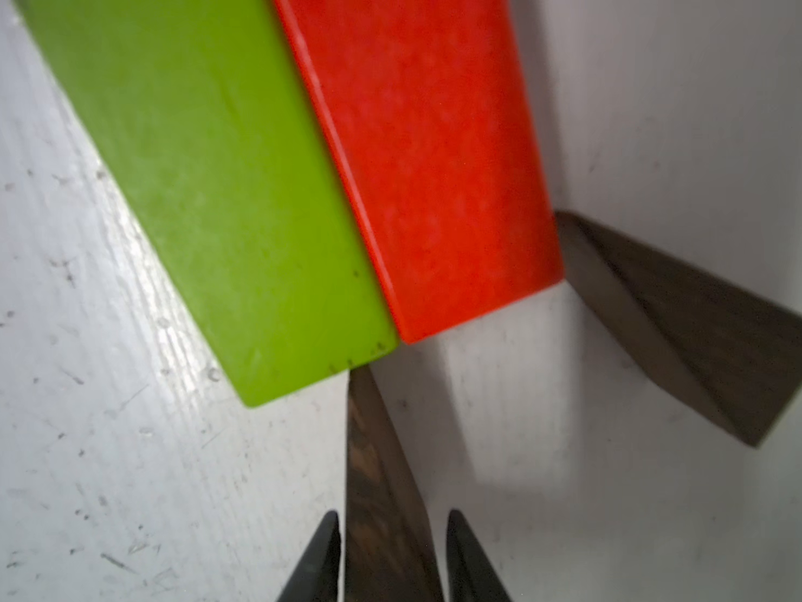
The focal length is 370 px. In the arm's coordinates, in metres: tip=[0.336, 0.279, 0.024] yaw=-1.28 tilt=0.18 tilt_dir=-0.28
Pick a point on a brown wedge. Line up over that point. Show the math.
Brown wedge: at (383, 507)
Going straight down, the gripper lands at: (396, 529)
Gap right in the image ~ -0.004 m
Gap up in the image ~ 0.023 m
Image right, in the arm's axes = (cos(yaw), sin(yaw)) = (cos(-1.28), sin(-1.28)) = (0.287, -0.958)
Image up, in the arm's axes = (-sin(yaw), cos(yaw)) = (0.958, 0.287)
Move = gap right * image right + gap up * image up = -0.004 * (0.287, -0.958) + 0.023 * (0.958, 0.287) = (0.021, 0.010) m
Target = tip + move = (0.336, 0.279) + (0.021, 0.010) = (0.357, 0.289) m
Distance to move = sqrt(0.021**2 + 0.010**2) = 0.023 m
Lined up before the move (within 0.02 m)? 0.023 >= 0.02, so no
